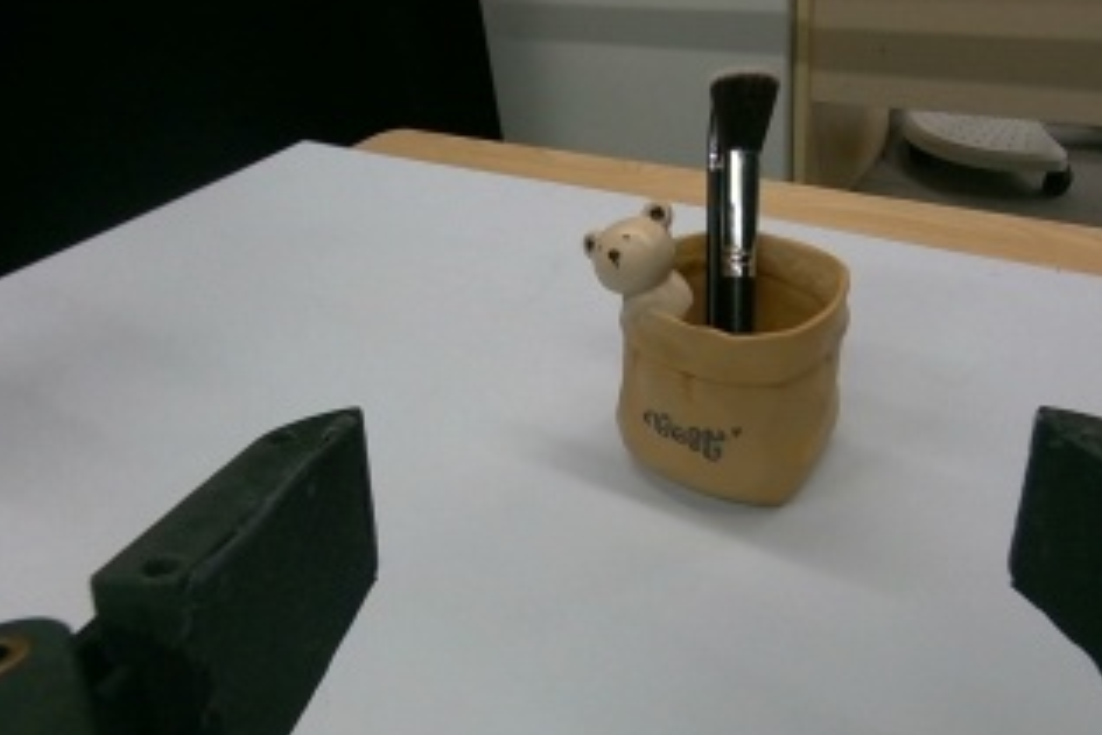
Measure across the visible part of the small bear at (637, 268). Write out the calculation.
Actual size ≈ 2.9 cm
Endpoints: (625, 221), (648, 309)
Size in the image = sqrt((648 - 625)^2 + (309 - 221)^2) = 91 px
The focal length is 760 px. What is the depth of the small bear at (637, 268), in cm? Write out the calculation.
Depth = focal length * actual size / size in the image = 760 * 2.9 / 91 = 24.2 cm
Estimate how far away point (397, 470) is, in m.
0.317
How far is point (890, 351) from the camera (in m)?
0.346
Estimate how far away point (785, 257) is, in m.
0.279
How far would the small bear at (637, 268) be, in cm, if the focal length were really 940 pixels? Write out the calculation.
Depth = focal length * actual size / size in the image = 940 * 2.9 / 91 = 30.0 cm
